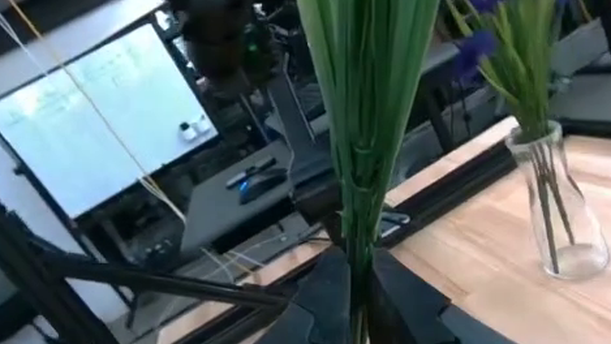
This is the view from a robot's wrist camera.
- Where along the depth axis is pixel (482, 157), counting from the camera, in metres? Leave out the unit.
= 0.68
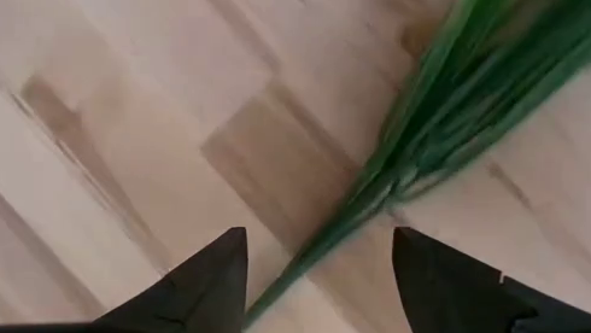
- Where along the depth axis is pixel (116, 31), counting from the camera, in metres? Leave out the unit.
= 0.14
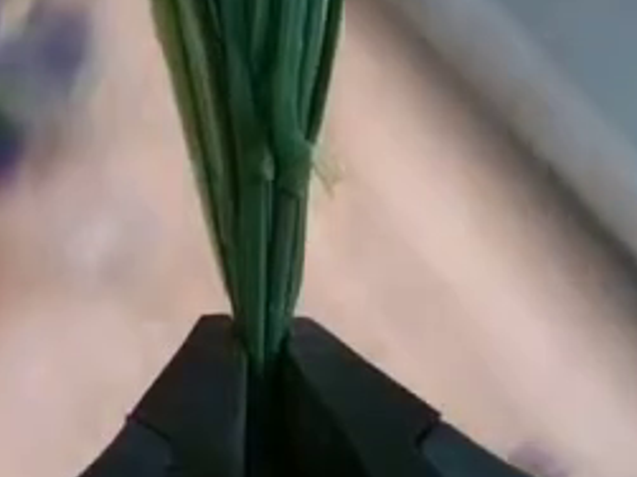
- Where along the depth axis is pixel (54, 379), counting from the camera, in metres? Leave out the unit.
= 0.39
